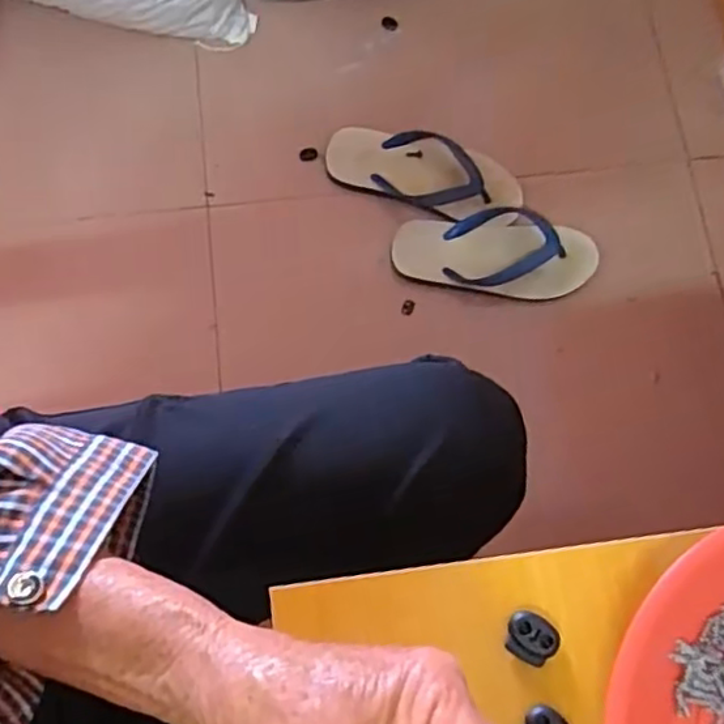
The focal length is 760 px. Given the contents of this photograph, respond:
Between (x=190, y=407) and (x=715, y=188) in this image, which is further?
(x=715, y=188)

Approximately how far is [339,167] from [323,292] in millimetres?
156

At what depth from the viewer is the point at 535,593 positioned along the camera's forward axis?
1.067 feet

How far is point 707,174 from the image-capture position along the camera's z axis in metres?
0.916

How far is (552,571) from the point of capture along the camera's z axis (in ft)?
1.080

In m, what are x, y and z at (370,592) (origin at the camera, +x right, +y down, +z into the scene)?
(0.004, 0.099, 0.325)

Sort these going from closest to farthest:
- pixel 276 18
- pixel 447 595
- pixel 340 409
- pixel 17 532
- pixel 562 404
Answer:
pixel 17 532, pixel 447 595, pixel 340 409, pixel 562 404, pixel 276 18

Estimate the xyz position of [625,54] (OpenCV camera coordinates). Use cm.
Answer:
(32.9, -38.5, 94.6)

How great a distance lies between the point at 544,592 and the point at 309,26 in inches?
32.87

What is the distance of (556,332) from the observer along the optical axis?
34.14 inches

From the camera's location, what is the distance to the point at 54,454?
12.62 inches

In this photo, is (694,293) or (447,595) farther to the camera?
(694,293)

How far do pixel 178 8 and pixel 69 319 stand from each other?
39.0cm

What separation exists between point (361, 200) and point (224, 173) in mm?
172

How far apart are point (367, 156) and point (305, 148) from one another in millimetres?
82

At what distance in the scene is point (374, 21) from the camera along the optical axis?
961mm

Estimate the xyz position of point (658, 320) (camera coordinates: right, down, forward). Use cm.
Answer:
(34.0, -4.7, 86.9)

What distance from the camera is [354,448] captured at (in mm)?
404

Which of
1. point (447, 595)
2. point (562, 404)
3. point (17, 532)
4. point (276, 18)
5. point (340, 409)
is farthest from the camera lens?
point (276, 18)

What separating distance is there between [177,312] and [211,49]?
34.8 cm

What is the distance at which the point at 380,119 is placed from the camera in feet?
3.240

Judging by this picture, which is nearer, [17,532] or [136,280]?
[17,532]

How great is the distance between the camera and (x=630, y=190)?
92.0cm
